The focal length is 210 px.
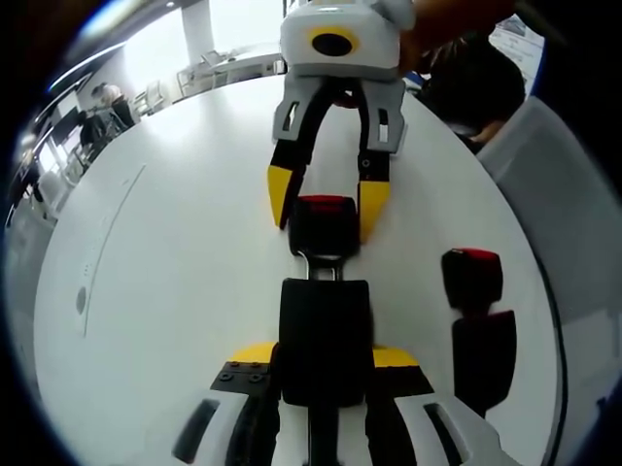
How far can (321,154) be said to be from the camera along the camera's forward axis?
222mm

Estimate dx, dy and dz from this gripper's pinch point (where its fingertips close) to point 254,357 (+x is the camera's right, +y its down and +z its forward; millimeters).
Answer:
(-35, -5, -30)

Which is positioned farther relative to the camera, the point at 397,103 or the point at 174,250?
the point at 174,250

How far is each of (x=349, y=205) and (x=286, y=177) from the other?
53mm

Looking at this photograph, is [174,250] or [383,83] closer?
[383,83]

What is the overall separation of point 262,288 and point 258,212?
0.239ft

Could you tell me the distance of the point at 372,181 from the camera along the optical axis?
139 mm

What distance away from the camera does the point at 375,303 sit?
0.142 meters

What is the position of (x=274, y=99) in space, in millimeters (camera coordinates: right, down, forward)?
(-90, -293, 325)

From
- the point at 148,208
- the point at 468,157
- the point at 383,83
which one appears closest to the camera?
the point at 383,83

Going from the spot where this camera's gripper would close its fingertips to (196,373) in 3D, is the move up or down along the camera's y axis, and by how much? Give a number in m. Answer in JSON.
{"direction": "down", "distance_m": 0.035}

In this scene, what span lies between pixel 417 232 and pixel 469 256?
0.056 m

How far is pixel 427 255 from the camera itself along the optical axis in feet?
0.528

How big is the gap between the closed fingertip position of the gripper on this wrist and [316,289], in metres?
0.036

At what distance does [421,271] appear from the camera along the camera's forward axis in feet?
0.506

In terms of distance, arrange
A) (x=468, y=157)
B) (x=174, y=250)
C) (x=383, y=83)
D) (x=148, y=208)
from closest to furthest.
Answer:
(x=383, y=83), (x=174, y=250), (x=148, y=208), (x=468, y=157)

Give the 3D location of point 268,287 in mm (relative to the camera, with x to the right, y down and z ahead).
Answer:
(-38, 30, 147)

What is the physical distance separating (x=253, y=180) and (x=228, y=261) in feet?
0.309

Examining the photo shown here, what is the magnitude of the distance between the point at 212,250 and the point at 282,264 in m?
0.065

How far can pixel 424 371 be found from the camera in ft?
0.380

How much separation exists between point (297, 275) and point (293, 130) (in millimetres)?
110

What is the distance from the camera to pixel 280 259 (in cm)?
15.8

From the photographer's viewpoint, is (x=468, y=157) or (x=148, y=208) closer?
(x=148, y=208)

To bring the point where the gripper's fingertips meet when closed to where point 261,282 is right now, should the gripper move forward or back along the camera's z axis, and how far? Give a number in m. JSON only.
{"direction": "forward", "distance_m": 0.033}

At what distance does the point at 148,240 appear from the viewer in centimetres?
16.4

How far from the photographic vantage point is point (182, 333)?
4.91 inches

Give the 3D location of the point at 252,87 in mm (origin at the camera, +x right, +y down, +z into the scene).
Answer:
(-173, -408, 389)
